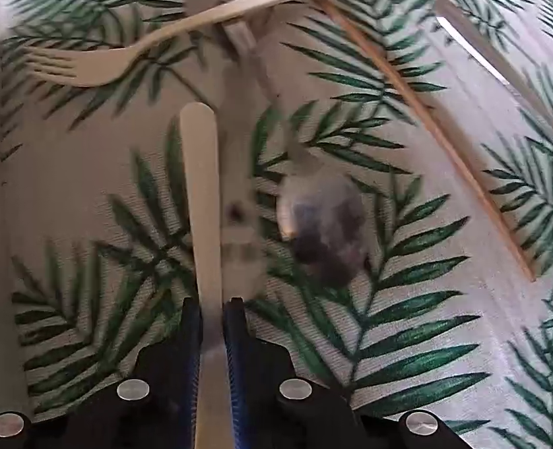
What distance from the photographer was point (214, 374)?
0.397ft

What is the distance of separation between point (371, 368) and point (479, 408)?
0.050 metres

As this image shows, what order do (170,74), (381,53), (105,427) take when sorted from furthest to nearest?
(381,53), (170,74), (105,427)

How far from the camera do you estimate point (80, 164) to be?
0.143 meters

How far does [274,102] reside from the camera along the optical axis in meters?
0.164

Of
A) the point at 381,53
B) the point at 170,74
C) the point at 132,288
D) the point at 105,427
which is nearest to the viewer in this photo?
the point at 105,427

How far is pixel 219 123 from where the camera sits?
0.157 m

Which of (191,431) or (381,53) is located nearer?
(191,431)

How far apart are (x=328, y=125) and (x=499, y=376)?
12.3 cm

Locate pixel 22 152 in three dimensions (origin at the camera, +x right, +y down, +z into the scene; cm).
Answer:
(-10.4, -2.9, 14.1)

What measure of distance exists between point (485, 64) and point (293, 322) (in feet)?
0.345

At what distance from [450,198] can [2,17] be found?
0.249 m

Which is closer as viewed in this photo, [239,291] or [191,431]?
[191,431]

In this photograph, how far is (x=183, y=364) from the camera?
89mm

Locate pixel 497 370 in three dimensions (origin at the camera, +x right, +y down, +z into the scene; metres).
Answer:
(0.088, 0.056, 0.135)

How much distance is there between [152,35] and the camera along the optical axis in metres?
0.159

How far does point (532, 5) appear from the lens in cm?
23.6

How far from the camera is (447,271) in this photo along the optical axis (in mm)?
147

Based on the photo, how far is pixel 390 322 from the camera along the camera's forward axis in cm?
13.7

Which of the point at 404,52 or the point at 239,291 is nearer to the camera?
the point at 239,291

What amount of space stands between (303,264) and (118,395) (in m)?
0.081

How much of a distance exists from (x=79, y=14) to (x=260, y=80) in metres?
0.105

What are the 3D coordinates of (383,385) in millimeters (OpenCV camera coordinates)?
(38, 55, 129)
